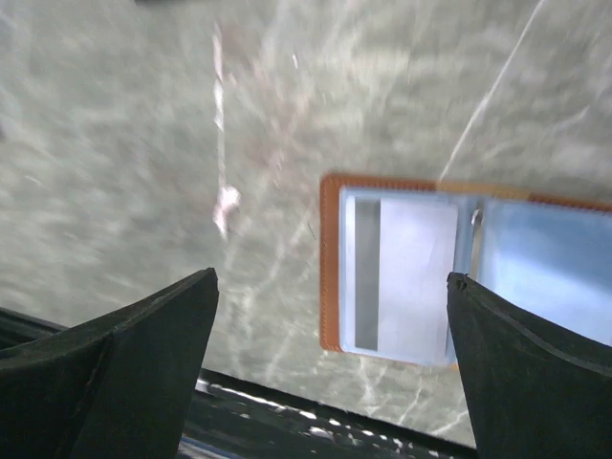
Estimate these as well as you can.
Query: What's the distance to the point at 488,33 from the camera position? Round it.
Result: around 17 centimetres
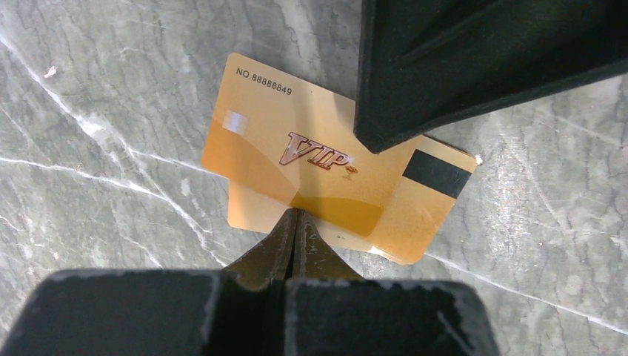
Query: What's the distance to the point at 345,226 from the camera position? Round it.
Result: around 15 centimetres
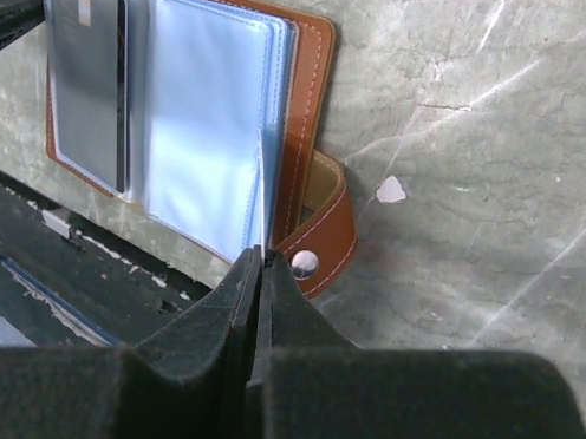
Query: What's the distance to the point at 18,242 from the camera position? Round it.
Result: around 34 centimetres
